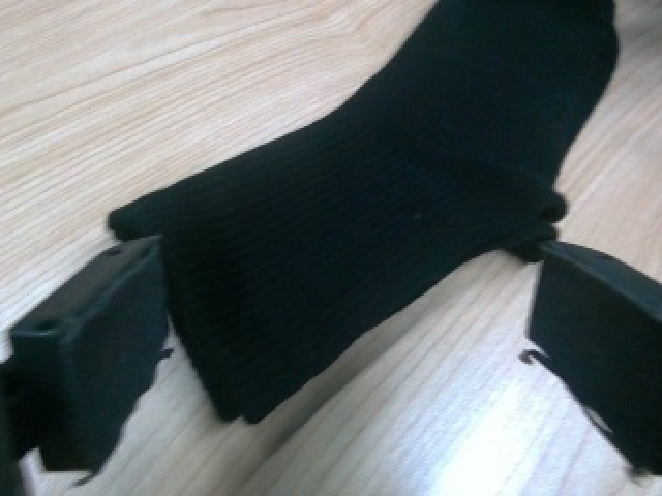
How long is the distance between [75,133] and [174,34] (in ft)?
0.22

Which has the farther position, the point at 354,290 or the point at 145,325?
the point at 354,290

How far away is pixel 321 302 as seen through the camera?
0.412 ft

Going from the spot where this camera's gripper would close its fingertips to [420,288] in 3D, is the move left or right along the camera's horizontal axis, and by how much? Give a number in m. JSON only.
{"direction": "right", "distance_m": 0.024}

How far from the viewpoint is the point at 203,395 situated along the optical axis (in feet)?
0.41

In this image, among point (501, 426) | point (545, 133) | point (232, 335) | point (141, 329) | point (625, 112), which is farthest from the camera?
point (625, 112)

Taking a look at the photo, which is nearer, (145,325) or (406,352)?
(145,325)

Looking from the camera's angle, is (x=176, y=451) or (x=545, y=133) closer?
(x=176, y=451)

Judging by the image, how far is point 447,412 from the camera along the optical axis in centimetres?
13.6

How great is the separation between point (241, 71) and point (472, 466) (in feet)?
0.55

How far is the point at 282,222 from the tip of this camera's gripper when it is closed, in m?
0.04

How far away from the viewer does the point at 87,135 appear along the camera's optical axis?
0.16 m

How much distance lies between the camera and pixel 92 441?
6.5cm

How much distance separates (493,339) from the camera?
15.0cm

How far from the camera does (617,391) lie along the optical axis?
0.07 metres

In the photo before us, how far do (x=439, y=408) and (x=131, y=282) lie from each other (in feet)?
0.32

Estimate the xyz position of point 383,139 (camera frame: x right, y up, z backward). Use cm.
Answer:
(2.0, 4.2, -17.4)

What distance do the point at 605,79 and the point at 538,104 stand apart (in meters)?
0.06

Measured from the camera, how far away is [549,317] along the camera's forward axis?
0.304 ft

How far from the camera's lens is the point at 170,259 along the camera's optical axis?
122mm

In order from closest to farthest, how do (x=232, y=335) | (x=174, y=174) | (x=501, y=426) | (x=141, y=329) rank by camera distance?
(x=141, y=329) → (x=232, y=335) → (x=501, y=426) → (x=174, y=174)

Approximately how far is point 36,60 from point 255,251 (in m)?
0.13

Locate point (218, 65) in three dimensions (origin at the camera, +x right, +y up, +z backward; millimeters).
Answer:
(-48, 77, -187)

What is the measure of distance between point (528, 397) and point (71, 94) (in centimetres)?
19.4

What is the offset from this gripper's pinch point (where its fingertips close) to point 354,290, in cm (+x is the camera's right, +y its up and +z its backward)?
(0.3, -0.5, -1.7)

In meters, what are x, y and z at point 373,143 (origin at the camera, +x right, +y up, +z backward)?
(0.016, 0.040, -0.171)

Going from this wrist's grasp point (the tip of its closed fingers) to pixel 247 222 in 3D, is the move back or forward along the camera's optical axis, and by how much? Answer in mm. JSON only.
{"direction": "forward", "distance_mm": 20}
